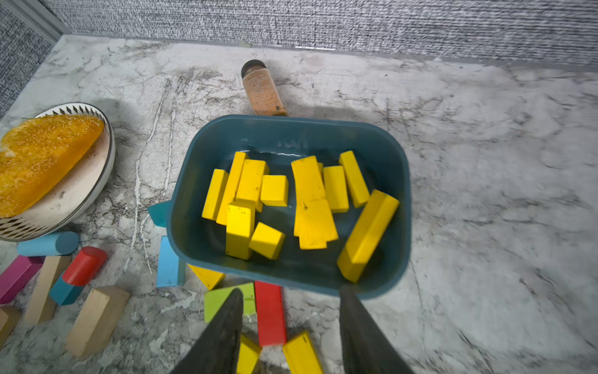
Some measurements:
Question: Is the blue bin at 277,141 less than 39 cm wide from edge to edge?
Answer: Yep.

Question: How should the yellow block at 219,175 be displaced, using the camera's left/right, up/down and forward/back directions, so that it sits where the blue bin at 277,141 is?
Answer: 7.5 cm to the right / 4.4 cm up / 0.9 cm forward.

